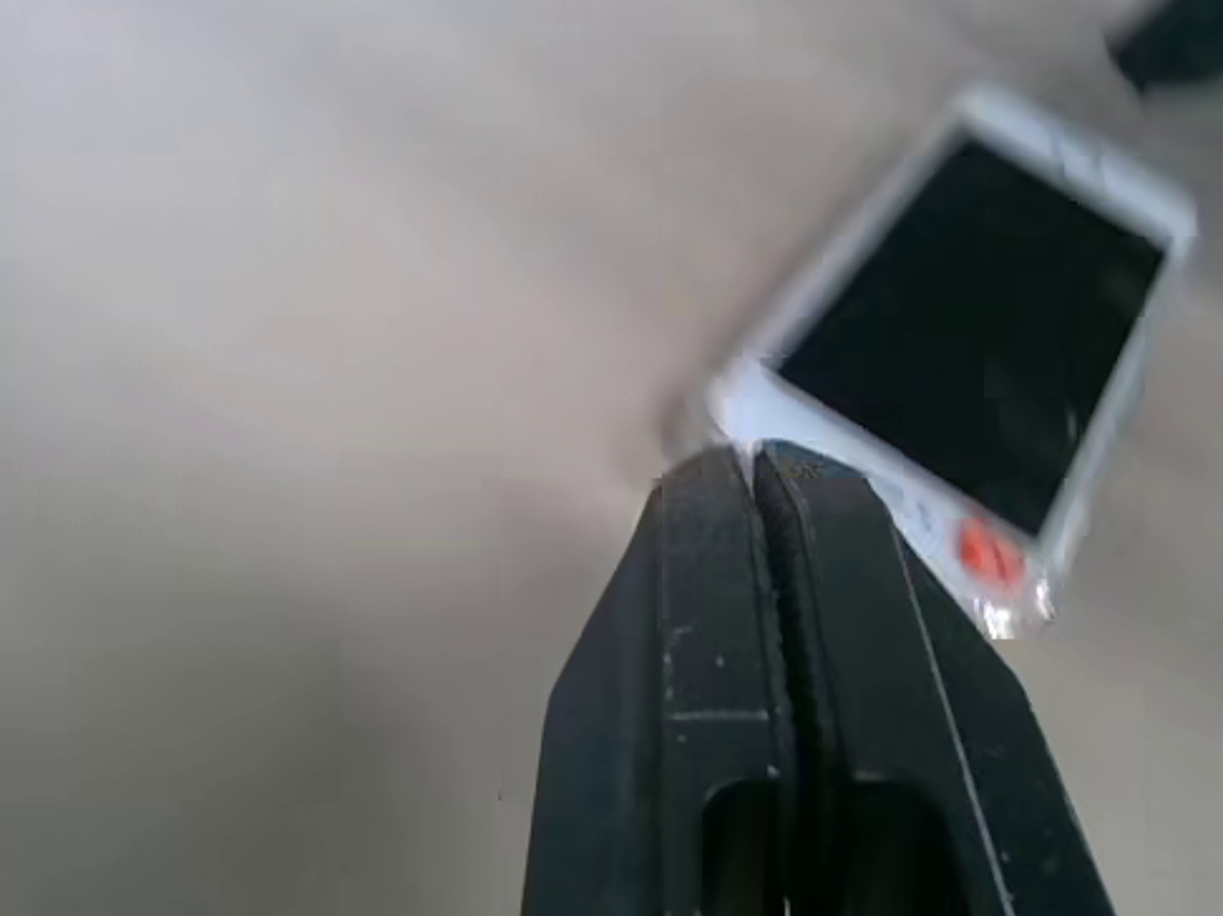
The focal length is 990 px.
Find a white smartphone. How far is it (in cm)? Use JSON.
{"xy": [1017, 197], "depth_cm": 20.0}
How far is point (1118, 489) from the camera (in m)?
0.167
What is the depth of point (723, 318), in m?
0.167
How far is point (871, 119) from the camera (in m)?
0.207
